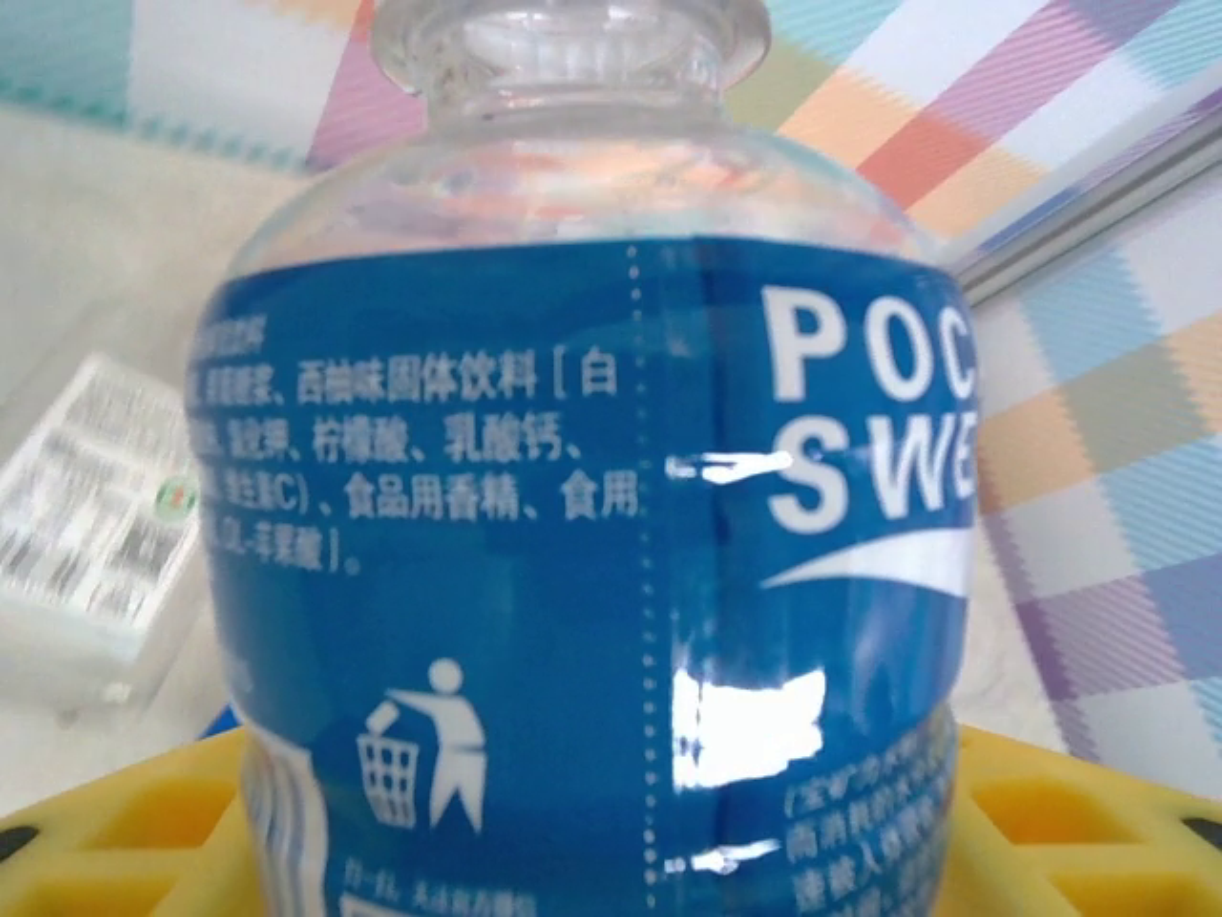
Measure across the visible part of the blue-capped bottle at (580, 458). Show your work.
True size ~ 6.2 cm
Edges: (199, 458), (972, 458)
Size in the image = 972 - 199 = 773 px
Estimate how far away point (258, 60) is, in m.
0.362
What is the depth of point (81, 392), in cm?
25.6
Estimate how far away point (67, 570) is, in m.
0.235
